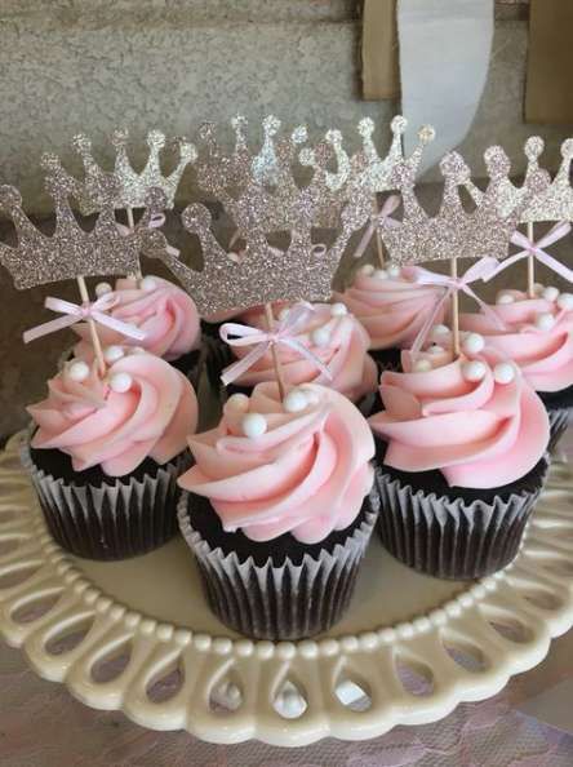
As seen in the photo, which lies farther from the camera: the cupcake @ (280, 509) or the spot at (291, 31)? The spot at (291, 31)
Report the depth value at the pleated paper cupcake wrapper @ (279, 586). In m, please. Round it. 0.44 m
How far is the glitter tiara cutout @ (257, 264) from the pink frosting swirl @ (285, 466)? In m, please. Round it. 0.07 m
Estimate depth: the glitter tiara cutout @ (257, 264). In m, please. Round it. 0.43 m
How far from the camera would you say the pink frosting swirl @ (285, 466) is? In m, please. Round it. 0.43 m
